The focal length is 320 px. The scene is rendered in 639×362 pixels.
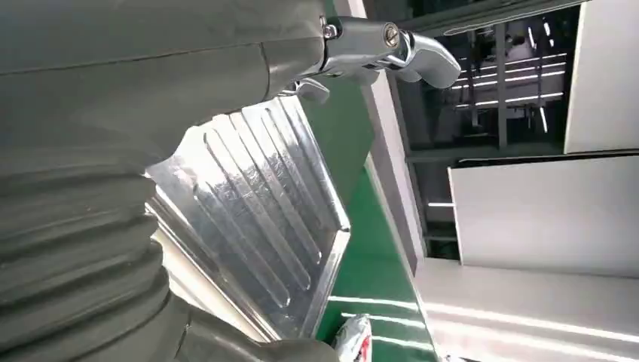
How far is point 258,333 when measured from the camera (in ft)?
0.950

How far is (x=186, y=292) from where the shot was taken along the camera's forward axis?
9.05 inches

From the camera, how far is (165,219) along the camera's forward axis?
0.218 meters

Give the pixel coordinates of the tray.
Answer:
[249,219]
